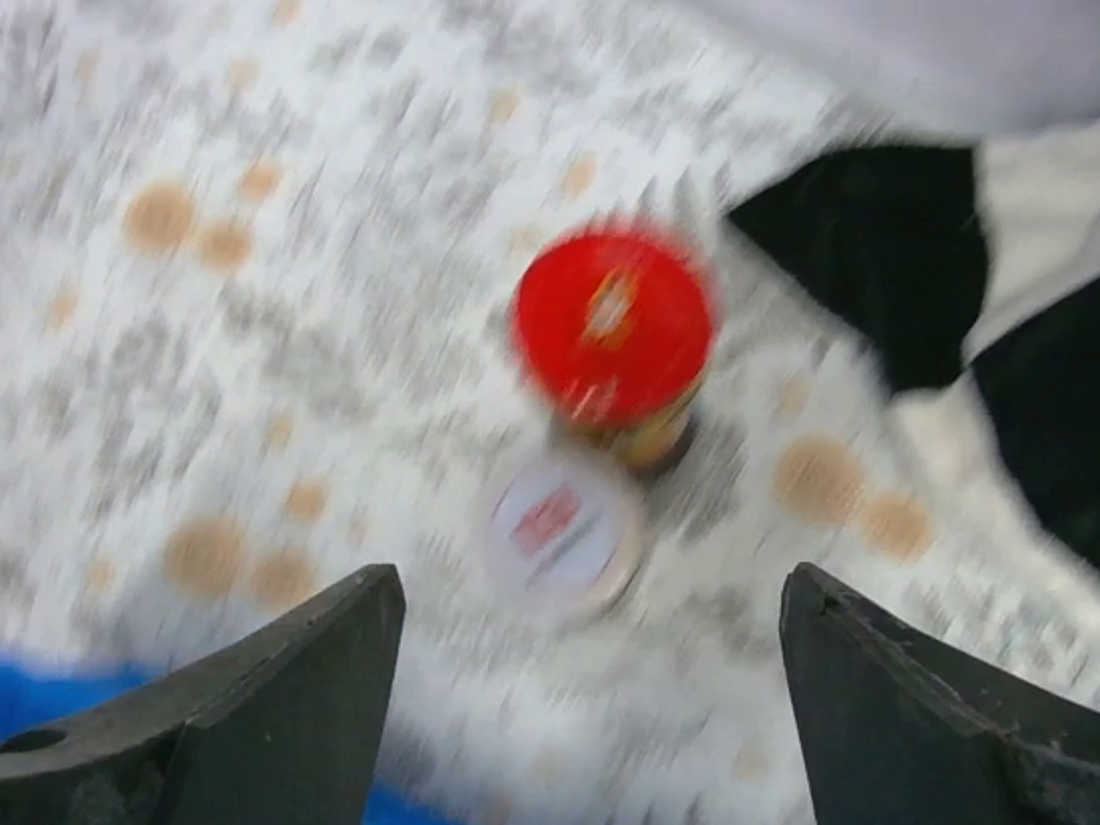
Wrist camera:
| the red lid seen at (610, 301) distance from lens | 27 centimetres. |
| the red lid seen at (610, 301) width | 6 centimetres. |
